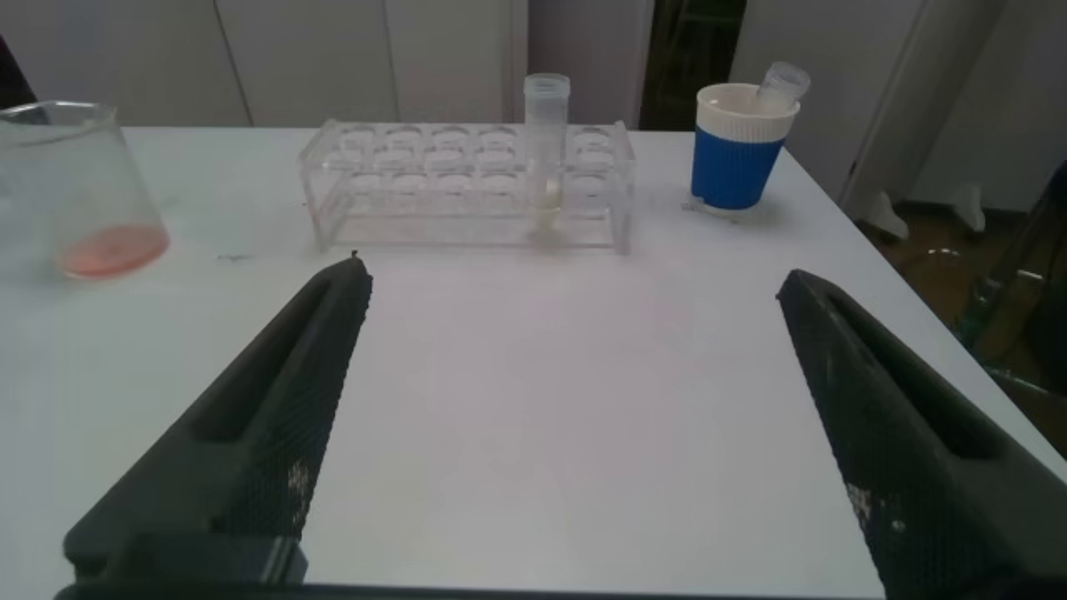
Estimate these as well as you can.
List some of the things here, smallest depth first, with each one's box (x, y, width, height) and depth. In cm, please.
1. glass beaker: [0, 102, 168, 176]; 34.1 cm
2. clear plastic test tube: [523, 73, 47, 154]; 35.7 cm
3. clear plastic test tube: [755, 62, 55, 53]; 39.8 cm
4. clear test tube rack: [298, 120, 337, 133]; 40.2 cm
5. blue paper cup: [692, 83, 108, 130]; 41.2 cm

